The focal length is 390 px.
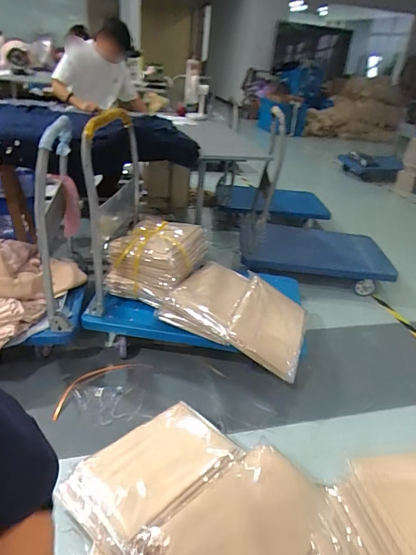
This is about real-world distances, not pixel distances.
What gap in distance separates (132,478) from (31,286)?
0.754 m

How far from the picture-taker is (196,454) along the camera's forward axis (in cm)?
104.8

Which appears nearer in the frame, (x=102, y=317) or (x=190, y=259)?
(x=102, y=317)

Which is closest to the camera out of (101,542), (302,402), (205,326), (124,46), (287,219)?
(101,542)

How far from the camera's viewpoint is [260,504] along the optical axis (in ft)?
3.038

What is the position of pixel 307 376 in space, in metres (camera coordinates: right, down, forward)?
(0.407, 0.404, 1.609)

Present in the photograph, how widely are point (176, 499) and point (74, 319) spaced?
778 millimetres

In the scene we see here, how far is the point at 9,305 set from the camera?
1.281 meters

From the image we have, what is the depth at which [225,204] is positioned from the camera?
2810mm

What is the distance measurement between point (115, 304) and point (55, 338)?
25.9cm

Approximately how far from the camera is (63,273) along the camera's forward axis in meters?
1.490

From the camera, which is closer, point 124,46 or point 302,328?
point 302,328

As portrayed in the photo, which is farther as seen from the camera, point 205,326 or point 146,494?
point 205,326

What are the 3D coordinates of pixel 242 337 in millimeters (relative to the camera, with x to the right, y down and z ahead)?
(117, 207, 1345)

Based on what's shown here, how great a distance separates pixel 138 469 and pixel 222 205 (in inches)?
82.66

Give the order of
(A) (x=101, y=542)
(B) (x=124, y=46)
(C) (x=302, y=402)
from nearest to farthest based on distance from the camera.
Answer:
1. (A) (x=101, y=542)
2. (C) (x=302, y=402)
3. (B) (x=124, y=46)

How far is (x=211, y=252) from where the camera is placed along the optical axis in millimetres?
2444

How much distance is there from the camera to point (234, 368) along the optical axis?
158.8cm

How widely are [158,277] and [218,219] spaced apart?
1502mm

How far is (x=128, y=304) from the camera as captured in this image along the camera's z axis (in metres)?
1.519

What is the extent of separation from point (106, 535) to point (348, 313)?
1643 mm

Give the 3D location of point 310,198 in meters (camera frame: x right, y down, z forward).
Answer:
(0.728, -0.563, 2.791)

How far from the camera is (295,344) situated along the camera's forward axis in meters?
1.405
